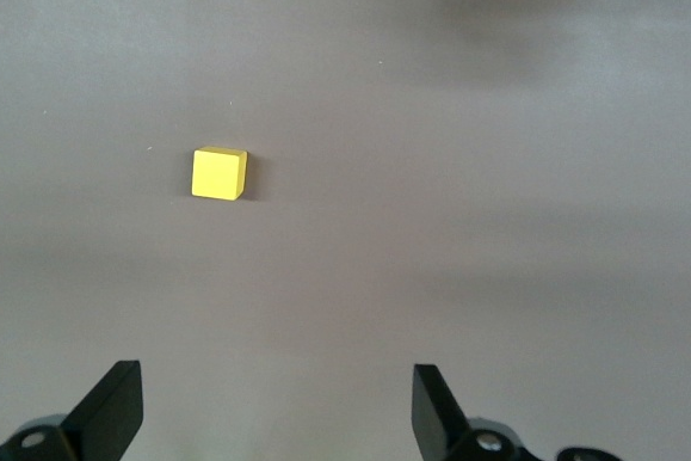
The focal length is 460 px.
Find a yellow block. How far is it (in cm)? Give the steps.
Pixel: (217, 166)
Edges: (193, 170), (243, 175)
Apparent size = sqrt((243 - 193)**2 + (175 - 170)**2) = 50 px
Real size ~ 5.3 cm
Depth = focal length * real size / apparent size = 460 * 5.3 / 50 = 48.8 cm
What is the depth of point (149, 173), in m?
0.552
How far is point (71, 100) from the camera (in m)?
0.536
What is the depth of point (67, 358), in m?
0.619
